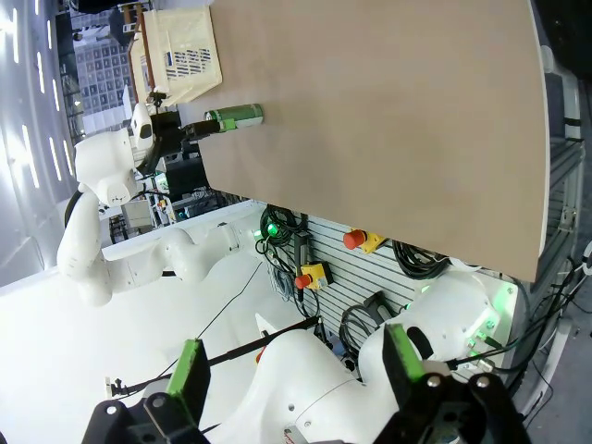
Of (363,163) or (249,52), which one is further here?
(249,52)

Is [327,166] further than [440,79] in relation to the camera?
Yes

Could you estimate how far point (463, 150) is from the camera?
1.316ft

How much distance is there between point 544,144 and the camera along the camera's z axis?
11.40 inches

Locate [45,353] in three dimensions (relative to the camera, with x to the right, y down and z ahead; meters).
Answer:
(-1.130, 0.559, 1.190)

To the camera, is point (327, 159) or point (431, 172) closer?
point (431, 172)

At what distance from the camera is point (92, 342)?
130.5 centimetres

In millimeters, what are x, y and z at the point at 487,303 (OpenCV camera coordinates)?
(359, 131, 537)

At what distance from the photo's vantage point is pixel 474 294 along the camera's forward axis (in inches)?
21.21

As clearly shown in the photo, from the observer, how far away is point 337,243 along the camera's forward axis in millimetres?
914

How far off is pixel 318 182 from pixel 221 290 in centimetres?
106.0

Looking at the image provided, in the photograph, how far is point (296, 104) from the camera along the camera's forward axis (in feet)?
2.16

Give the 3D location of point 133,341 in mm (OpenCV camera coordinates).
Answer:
(-738, 512, 1410)

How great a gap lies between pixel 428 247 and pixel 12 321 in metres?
1.64

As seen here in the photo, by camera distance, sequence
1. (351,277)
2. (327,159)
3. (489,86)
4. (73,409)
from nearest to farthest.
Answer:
(489,86) → (327,159) → (351,277) → (73,409)

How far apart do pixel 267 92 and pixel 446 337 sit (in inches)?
24.86

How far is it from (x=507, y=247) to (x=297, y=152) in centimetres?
47.7

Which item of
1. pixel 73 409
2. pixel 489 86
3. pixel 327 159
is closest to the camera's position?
pixel 489 86

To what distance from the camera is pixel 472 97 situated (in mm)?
360

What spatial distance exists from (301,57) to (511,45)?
40.7 cm

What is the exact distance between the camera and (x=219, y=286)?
5.241ft

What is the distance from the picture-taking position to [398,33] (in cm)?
40.0

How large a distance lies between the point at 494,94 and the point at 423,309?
35.4 cm
